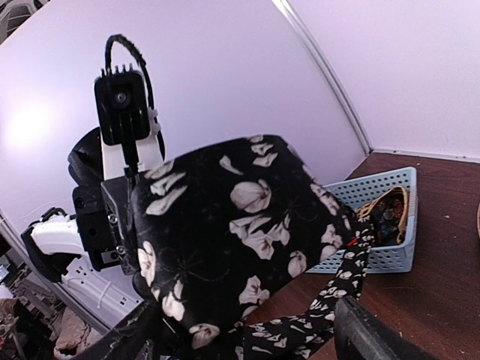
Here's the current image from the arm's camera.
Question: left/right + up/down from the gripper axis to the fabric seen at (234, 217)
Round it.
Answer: Move the gripper 1 centimeter to the left and 3 centimeters up.

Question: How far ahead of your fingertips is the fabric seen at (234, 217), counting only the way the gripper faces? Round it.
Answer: Around 2 centimeters to go.

